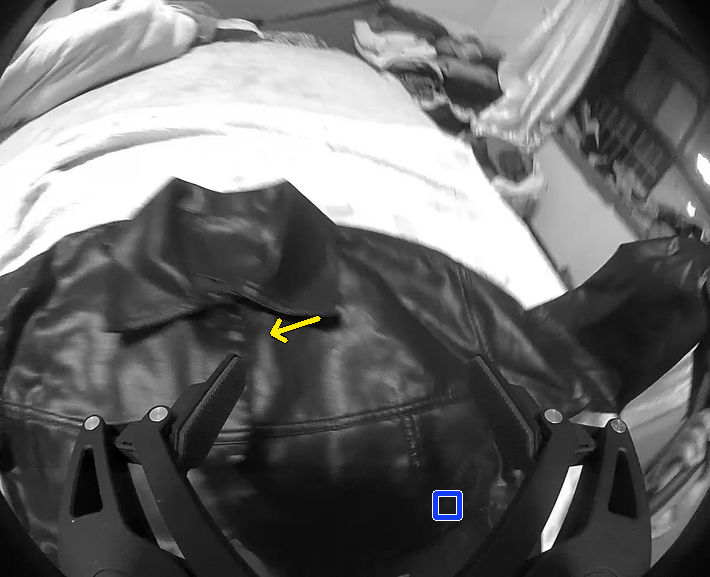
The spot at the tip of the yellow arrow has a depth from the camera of 17.8cm.
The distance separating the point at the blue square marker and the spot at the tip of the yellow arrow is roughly 18.3cm.
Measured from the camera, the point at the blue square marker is 14.2cm away.
